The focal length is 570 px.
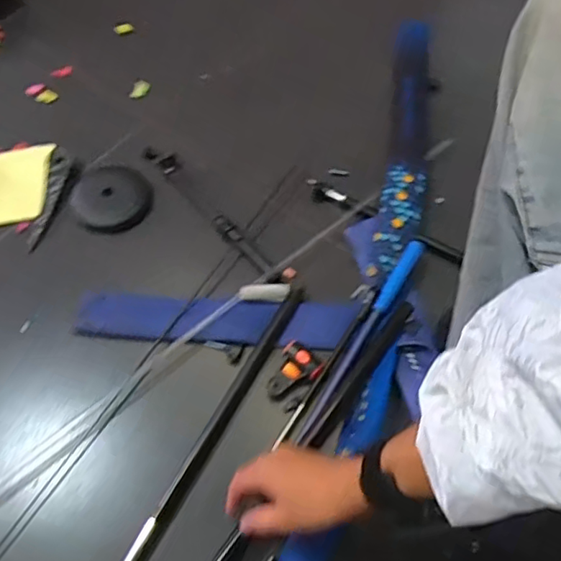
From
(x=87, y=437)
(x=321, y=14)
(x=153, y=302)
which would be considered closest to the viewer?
(x=87, y=437)

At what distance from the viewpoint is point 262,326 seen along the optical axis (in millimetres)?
699

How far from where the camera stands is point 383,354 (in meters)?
0.678

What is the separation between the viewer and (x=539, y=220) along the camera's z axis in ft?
1.206

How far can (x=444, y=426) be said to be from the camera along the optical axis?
0.343 meters

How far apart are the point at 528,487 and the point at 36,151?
774 mm

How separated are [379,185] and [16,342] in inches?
21.30

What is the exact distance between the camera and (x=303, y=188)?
32.48 inches

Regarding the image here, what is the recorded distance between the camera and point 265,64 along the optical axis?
1.111 meters

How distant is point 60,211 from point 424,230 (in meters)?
0.501

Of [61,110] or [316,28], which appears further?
[316,28]

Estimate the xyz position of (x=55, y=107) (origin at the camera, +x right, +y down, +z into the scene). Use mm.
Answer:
(-357, -274, 897)

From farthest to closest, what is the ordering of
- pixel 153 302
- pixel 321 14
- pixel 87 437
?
pixel 321 14
pixel 153 302
pixel 87 437

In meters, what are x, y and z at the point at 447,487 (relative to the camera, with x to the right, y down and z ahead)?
(0.102, 0.126, 0.345)

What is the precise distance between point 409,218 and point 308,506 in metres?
0.418

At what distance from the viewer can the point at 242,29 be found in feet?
3.583

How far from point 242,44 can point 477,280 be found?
77.4cm

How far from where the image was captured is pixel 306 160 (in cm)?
85.0

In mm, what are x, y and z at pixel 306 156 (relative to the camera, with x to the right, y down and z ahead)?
(39, -186, 851)

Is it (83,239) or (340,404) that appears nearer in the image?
(340,404)

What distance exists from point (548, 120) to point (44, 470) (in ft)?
2.000

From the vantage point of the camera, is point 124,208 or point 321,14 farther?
point 321,14

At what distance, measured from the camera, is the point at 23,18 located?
969mm
